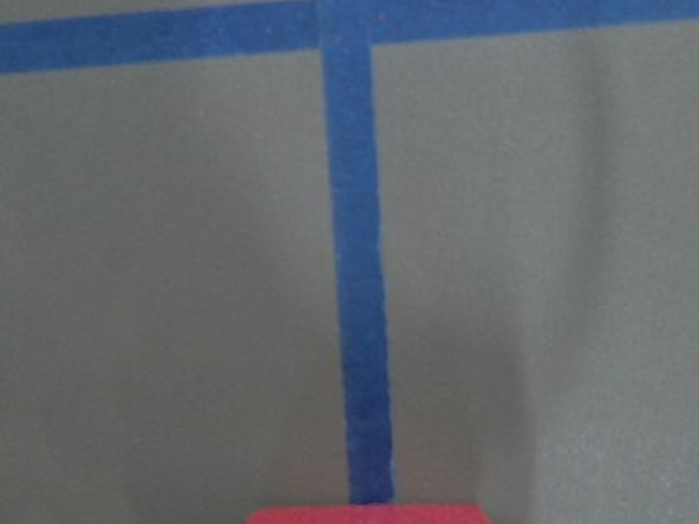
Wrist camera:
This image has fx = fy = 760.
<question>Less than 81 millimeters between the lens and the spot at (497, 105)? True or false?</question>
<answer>False</answer>
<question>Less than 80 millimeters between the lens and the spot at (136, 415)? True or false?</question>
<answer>False</answer>
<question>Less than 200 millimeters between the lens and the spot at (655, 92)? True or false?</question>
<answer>True</answer>
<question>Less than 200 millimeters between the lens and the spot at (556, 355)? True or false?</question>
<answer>True</answer>
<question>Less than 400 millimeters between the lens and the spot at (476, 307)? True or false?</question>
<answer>True</answer>
